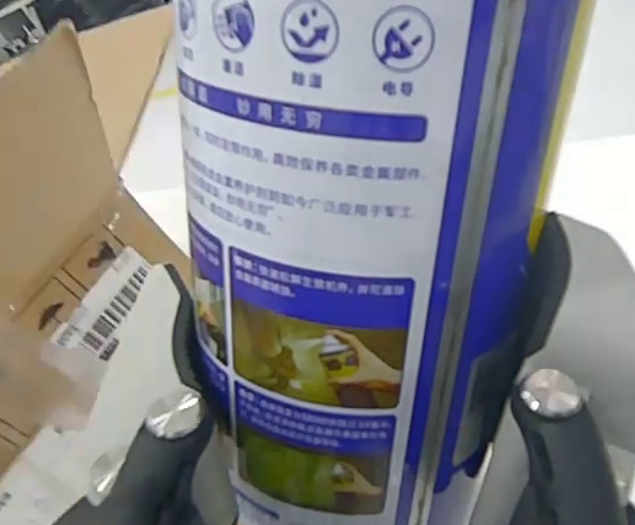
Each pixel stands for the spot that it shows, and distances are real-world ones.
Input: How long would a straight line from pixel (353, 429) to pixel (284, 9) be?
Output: 6.1cm
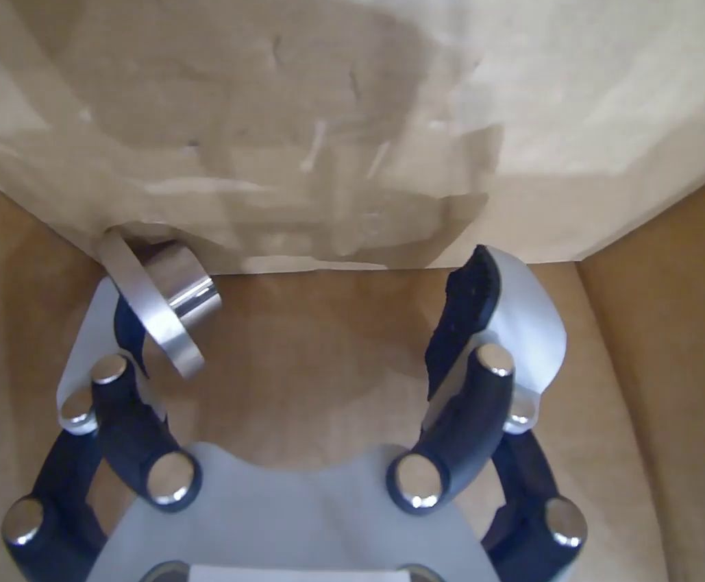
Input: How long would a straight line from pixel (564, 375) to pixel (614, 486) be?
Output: 4.8cm
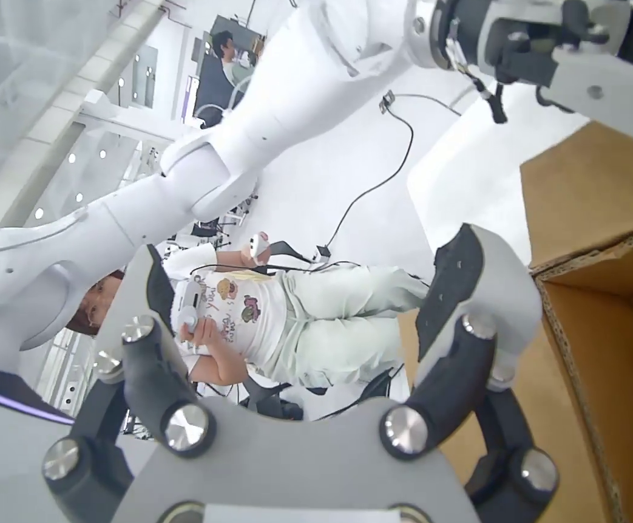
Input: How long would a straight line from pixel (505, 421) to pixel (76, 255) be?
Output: 42.5cm
